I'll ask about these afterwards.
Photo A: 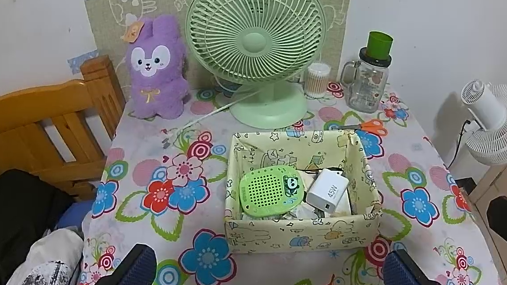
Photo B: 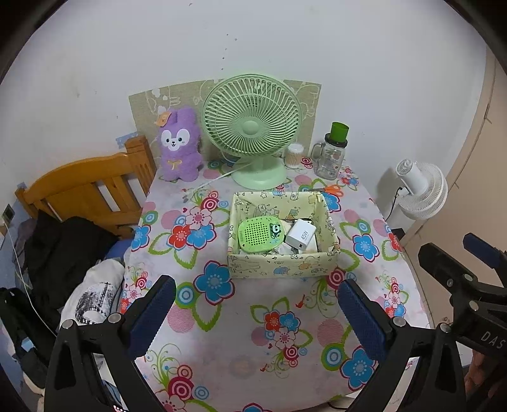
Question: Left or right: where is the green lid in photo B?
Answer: Right

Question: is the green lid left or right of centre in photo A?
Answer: Right

